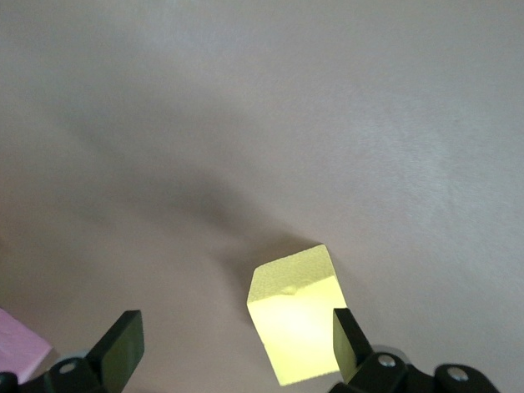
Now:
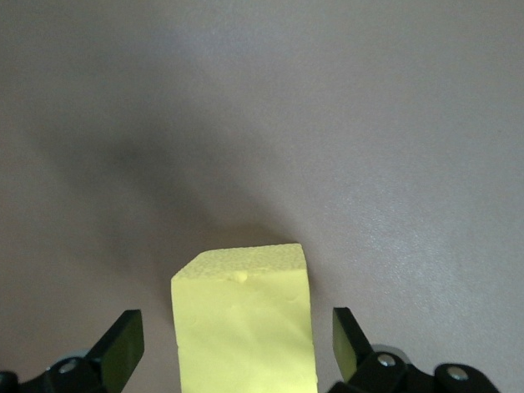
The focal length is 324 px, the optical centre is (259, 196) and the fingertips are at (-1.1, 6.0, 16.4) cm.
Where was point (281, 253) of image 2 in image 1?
[313, 259]
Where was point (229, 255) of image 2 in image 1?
[277, 269]
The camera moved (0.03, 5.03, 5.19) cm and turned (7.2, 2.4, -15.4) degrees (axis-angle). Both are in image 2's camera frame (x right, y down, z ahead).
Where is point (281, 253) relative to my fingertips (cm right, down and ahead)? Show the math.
In image 1: (313, 259)
Lens distortion: small
Without the rotation = (313, 259) rotated by (-7.2, -2.4, 15.4) degrees = (276, 312)
Shift in y = 312 - 253 = 59 px
Pixels from centre = 312 - 196 = 116 px
Depth = (focal length × move down - pixels from centre × move ahead) / shift = (324 × 5.03 - 116 × 5.19) / 59 = (1629.72 - 602.04) / 59 = 1027.68 / 59 = 17.4 cm
Right of the camera = (x - centre x) × depth / focal length = (281 - 259) × 17.4 / 324 = 1.2 cm
Down from the camera = (y - centre y) × depth / focal length = (253 - 196) × 17.4 / 324 = 3.1 cm
From the fingertips = (right, down, depth) - fingertips = (1.2, 3.1, 17.4) - (-1.1, 6.0, 16.4) = (2.3, -2.9, 1.0) cm
Would closing now pinch that exact spot? no
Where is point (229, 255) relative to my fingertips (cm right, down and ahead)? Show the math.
In image 1: (277, 269)
Lens distortion: small
Without the rotation = (277, 269) rotated by (-7.2, -2.4, 15.4) degrees = (238, 313)
Shift in y = 313 - 255 = 58 px
Pixels from centre = 313 - 196 = 117 px
Depth = (focal length × move down - pixels from centre × move ahead) / shift = (324 × 5.03 - 117 × 5.19) / 58 = (1629.72 - 607.23) / 58 = 1022.49 / 58 = 17.6 cm
Right of the camera = (x - centre x) × depth / focal length = (229 - 259) × 17.6 / 324 = -1.6 cm
Down from the camera = (y - centre y) × depth / focal length = (255 - 196) × 17.6 / 324 = 3.2 cm
From the fingertips = (right, down, depth) - fingertips = (-1.6, 3.2, 17.6) - (-1.1, 6.0, 16.4) = (-0.5, -2.8, 1.2) cm
Would closing now pinch that exact spot? no
